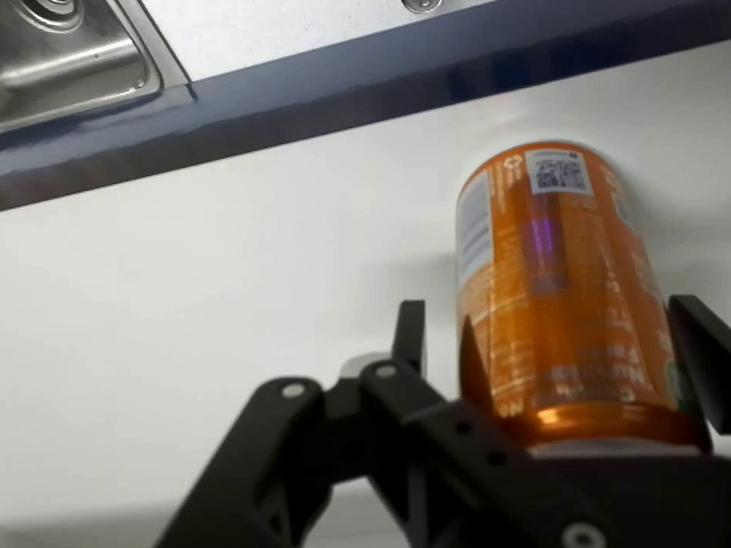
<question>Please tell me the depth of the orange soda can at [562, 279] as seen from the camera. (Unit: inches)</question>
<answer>5.5</answer>
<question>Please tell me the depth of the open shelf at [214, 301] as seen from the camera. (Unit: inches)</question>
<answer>9.0</answer>
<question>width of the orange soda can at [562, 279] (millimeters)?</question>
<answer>54</answer>
